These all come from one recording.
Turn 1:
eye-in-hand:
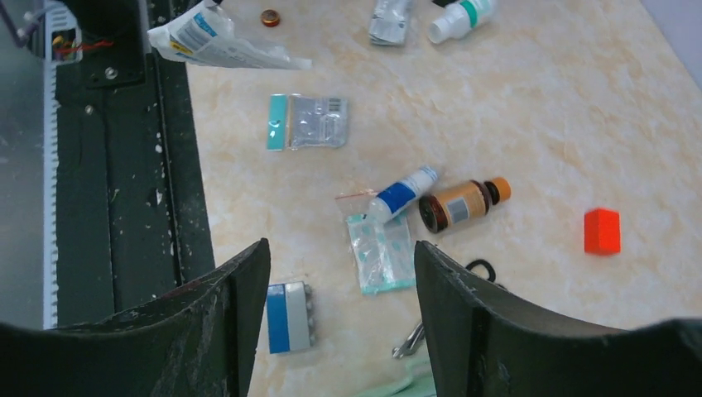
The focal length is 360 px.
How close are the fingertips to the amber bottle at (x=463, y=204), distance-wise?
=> 26.5 cm
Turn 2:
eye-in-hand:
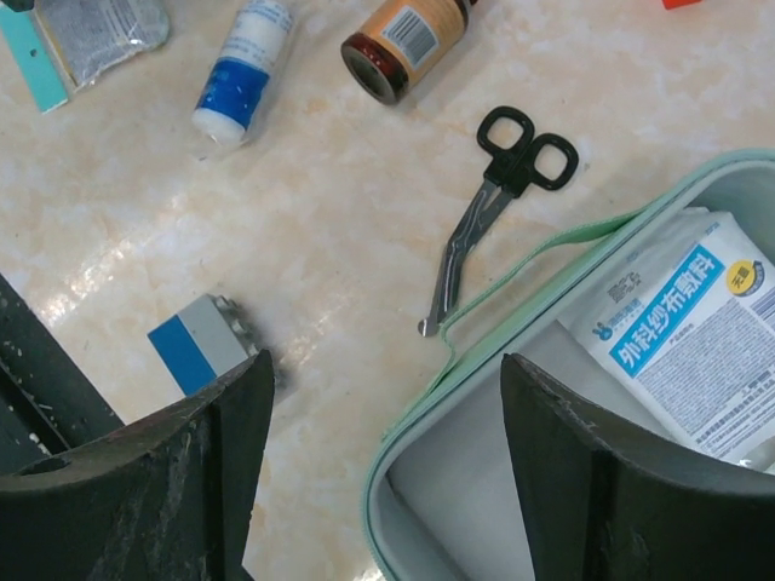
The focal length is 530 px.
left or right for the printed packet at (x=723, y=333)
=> right
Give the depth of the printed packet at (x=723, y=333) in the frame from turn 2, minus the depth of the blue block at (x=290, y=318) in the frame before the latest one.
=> -9.1 cm
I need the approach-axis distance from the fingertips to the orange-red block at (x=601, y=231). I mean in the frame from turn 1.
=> 15.3 cm
